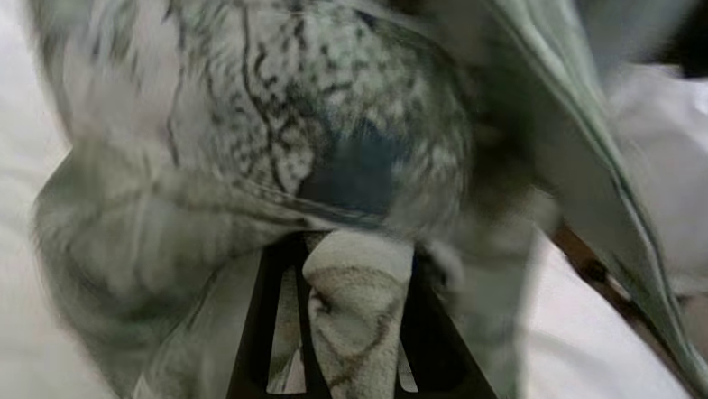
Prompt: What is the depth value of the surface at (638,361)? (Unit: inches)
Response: 24.1 in from the camera.

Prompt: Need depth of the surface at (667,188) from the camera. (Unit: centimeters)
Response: It's roughly 105.3 cm from the lens.

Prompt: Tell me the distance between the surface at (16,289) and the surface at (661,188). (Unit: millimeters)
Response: I get 1013 mm.

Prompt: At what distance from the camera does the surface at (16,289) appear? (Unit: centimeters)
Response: I'd say 37.4 cm.

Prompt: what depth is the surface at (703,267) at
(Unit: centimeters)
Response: Close to 110.0 cm.

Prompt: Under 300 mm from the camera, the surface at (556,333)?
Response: No.

